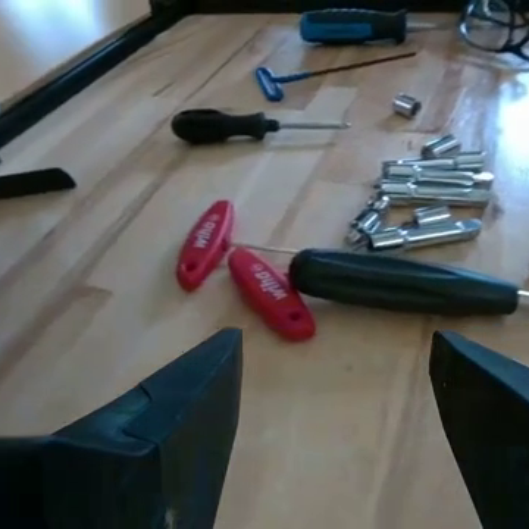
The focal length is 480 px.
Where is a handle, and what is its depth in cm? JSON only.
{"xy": [331, 27], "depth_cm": 54.6}
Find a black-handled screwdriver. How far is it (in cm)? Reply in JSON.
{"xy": [381, 281], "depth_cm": 25.2}
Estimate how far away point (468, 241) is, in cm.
29.6
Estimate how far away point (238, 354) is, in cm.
9.7
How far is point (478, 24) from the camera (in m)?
0.553
